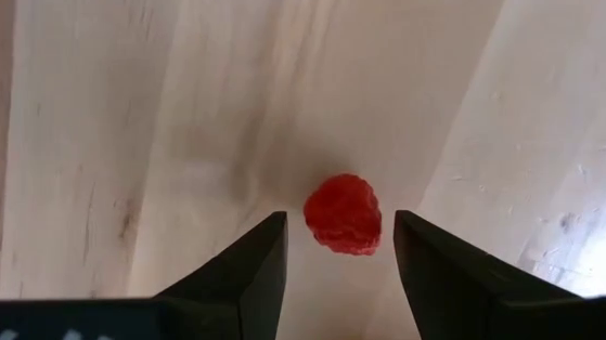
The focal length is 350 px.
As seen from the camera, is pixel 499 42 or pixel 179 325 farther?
pixel 499 42

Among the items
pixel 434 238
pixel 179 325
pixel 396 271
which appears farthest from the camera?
pixel 396 271

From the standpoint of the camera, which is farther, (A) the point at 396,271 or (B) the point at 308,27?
(A) the point at 396,271

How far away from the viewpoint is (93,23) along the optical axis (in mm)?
104

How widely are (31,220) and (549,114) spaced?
178mm

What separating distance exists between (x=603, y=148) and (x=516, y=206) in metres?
0.03

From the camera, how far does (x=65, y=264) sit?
12.9 centimetres

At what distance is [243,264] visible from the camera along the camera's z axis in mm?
71

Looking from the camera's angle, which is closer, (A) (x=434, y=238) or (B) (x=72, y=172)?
(A) (x=434, y=238)

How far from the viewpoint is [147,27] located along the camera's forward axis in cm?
10.4

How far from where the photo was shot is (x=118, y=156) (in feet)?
0.38

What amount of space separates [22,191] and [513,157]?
0.17 meters

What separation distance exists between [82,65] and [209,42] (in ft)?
0.13

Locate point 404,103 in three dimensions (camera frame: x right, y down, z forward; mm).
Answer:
(33, -21, 111)

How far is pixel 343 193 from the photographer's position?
0.11 meters

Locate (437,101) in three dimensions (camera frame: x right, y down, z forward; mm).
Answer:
(43, -22, 111)

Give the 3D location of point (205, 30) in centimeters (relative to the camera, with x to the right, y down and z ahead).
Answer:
(-2.9, -4.1, 10.5)

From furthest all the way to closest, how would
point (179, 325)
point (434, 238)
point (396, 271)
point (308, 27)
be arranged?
point (396, 271) > point (308, 27) > point (434, 238) > point (179, 325)

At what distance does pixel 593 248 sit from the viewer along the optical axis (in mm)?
127

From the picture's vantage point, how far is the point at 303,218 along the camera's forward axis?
0.405 ft

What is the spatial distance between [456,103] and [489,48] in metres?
0.02

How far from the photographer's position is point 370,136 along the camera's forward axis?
0.375 ft

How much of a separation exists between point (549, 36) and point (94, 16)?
0.449 feet
